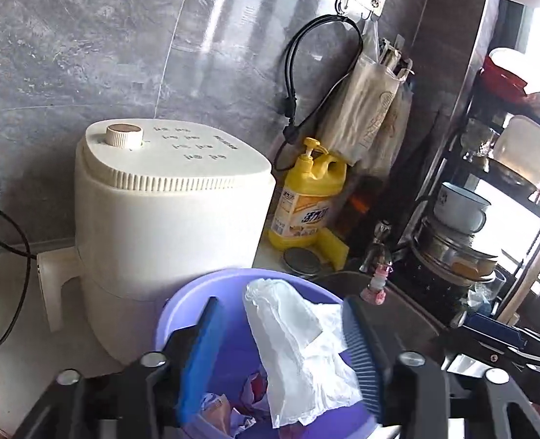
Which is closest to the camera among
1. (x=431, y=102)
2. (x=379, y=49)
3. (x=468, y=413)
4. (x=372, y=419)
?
(x=468, y=413)

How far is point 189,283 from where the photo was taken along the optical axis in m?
0.249

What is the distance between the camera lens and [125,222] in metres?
0.211

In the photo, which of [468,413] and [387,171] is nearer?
[468,413]

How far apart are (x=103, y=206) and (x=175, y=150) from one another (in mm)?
91

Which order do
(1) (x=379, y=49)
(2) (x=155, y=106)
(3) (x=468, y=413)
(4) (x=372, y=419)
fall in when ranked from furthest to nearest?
(1) (x=379, y=49), (2) (x=155, y=106), (4) (x=372, y=419), (3) (x=468, y=413)

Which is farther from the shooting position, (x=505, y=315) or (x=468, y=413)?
(x=505, y=315)

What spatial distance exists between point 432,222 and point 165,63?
0.618m

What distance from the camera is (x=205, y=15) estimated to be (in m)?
0.349

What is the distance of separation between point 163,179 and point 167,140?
0.100 metres

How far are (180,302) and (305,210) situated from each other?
0.402 metres

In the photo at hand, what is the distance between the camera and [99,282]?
24.5 cm

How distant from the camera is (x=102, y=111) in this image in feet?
1.121

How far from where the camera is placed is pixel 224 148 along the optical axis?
0.314 metres

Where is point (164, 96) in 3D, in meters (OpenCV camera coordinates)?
(-0.151, -0.176, 0.388)

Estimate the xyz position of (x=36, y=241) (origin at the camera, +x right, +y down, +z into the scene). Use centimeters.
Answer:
(-36.1, 3.0, 36.0)

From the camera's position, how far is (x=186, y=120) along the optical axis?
0.429m

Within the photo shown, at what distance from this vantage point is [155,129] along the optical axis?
317 millimetres

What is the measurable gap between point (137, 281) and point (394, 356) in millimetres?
221

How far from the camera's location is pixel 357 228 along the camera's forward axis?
717 mm

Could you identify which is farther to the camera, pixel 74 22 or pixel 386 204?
pixel 386 204

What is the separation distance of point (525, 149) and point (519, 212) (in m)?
0.232

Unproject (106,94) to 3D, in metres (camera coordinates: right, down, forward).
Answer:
(-0.218, -0.167, 0.334)
